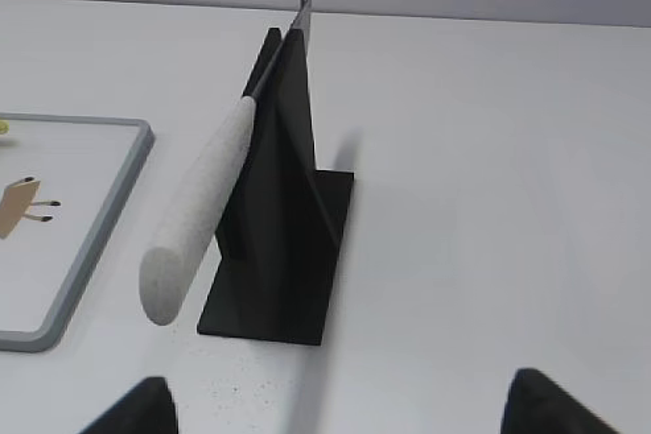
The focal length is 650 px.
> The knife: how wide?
0.021 m
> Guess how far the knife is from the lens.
0.262 m
